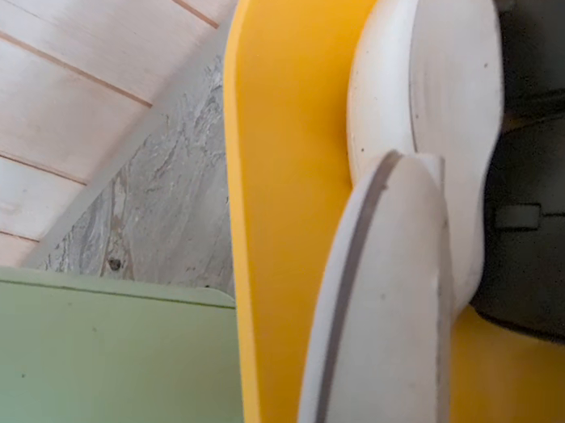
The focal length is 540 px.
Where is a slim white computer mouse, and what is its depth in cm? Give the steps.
Location: (427, 52)
Edge pixels: (347, 120), (496, 140)
Size in the image = sqrt((496 - 347)**2 + (140 - 120)**2) = 150 px
True size ~ 4.0 cm
Depth = focal length * true size / size in the image = 540 * 4.0 / 150 = 14.4 cm
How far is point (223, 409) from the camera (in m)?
0.197
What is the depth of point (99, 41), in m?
0.290
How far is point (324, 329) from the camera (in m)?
0.077
